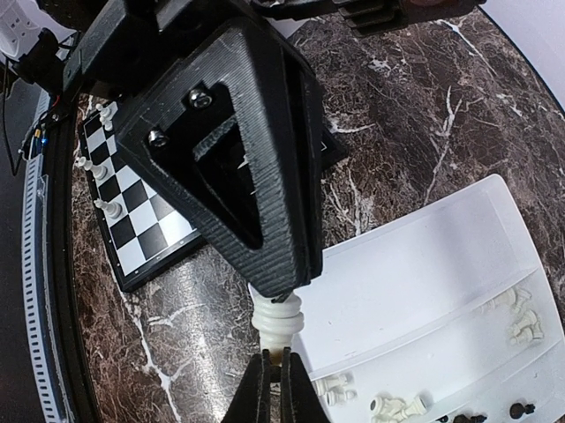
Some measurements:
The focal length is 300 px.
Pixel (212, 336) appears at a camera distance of 281 mm.
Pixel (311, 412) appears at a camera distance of 60 mm.
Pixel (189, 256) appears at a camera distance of 310 mm.
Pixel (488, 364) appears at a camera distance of 218 mm.
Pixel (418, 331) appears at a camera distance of 245 mm.
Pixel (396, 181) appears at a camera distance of 293 mm.
